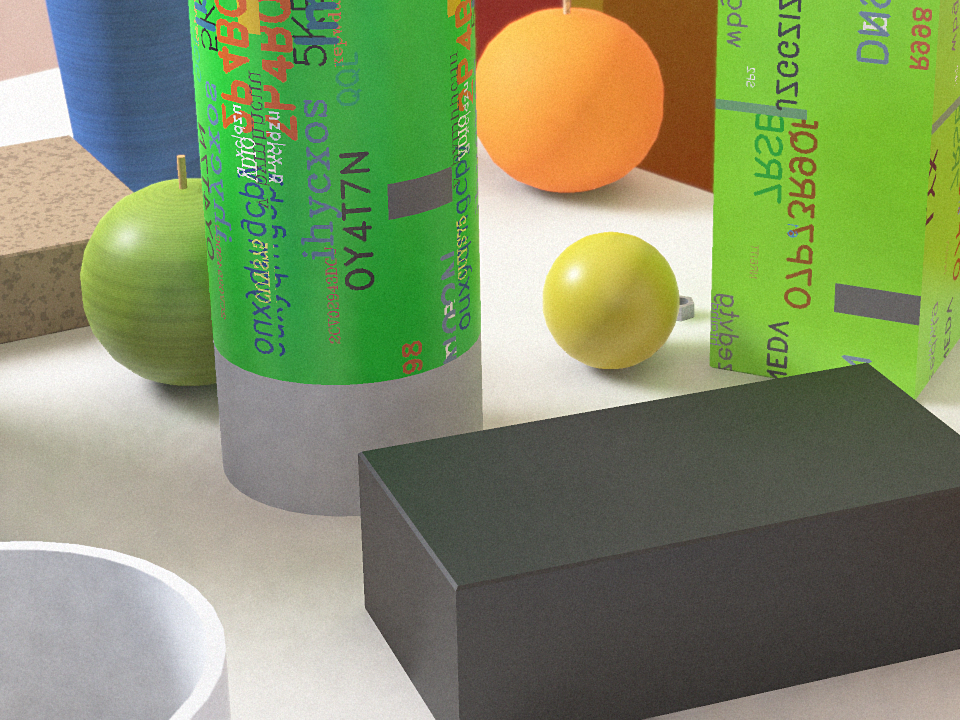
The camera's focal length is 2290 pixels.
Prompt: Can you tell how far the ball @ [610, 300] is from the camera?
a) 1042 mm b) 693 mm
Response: b

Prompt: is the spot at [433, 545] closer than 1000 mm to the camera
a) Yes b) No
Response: a

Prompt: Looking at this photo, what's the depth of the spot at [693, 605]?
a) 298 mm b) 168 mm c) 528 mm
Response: c

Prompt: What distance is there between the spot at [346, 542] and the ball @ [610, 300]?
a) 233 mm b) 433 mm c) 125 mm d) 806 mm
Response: c

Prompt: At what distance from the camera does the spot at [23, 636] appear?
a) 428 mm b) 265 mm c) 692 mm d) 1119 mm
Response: a

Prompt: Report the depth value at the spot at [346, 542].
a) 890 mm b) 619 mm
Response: b

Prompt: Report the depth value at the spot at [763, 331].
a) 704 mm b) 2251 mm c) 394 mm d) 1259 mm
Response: a

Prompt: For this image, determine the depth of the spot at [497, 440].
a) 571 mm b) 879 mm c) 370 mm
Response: a

